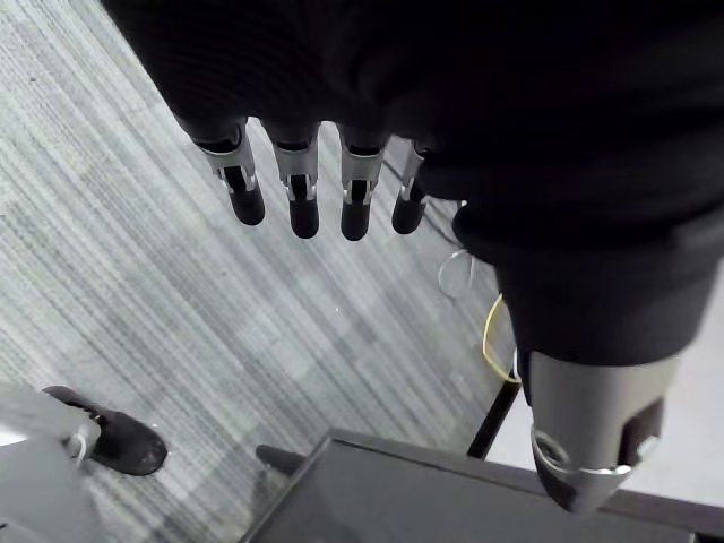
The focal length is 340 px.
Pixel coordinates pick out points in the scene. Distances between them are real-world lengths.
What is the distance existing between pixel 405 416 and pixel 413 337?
0.174 m

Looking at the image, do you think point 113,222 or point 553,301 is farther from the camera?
point 113,222

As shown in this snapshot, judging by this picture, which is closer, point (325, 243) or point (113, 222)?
point (113, 222)

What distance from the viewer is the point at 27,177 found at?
48.1cm

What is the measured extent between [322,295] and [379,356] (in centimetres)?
18.3

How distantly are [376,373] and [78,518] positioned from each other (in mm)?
572

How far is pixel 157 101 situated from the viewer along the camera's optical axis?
584 millimetres

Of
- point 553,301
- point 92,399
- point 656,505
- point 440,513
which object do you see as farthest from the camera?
point 92,399

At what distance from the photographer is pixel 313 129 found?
117 mm

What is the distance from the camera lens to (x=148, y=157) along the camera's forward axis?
565 millimetres

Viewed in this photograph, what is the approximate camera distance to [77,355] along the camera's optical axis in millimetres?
482

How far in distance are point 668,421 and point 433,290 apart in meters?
0.512

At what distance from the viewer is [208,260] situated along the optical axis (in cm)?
59.1

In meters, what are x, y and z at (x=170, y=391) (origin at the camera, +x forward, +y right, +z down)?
(0.532, -0.313, 0.172)

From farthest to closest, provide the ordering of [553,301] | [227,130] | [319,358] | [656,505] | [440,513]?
[319,358], [440,513], [656,505], [227,130], [553,301]

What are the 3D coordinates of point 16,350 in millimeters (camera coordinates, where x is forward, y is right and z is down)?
(449, -473, 91)

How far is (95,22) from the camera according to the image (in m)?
0.549

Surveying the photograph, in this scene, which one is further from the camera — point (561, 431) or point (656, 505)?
point (656, 505)

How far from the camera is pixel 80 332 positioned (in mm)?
488

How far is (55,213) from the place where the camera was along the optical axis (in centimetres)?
49.2

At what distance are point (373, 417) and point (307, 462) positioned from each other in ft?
1.014

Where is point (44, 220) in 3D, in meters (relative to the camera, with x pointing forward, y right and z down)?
(0.484, -0.467, -0.088)

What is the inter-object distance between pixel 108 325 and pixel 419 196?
552 millimetres
